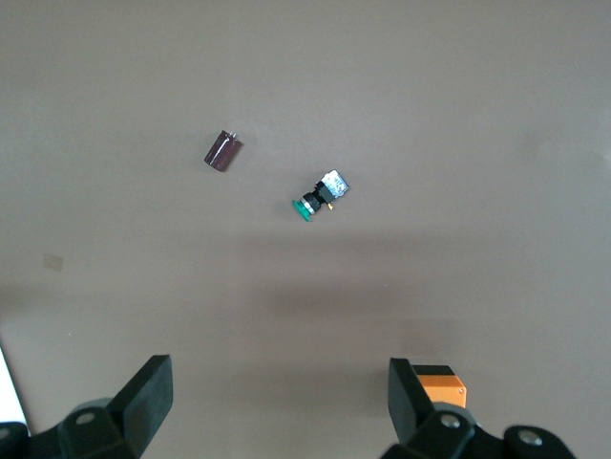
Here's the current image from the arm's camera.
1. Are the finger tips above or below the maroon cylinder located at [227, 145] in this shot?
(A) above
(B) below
B
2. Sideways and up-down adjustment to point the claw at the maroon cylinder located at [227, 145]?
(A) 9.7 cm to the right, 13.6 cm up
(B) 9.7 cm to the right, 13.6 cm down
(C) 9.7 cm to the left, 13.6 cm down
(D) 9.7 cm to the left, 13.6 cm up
D
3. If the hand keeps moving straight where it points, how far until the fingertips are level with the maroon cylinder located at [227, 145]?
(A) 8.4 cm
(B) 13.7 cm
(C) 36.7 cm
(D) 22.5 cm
C
